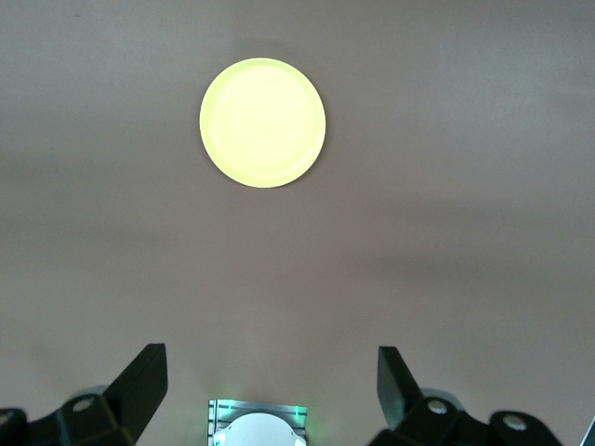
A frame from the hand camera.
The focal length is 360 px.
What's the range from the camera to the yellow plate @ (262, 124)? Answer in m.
I'd say 0.541 metres.
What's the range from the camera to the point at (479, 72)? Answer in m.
I'd say 0.520 metres.
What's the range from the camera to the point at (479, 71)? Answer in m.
I'd say 0.520 metres.
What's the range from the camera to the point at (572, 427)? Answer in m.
I'd say 0.713 metres.
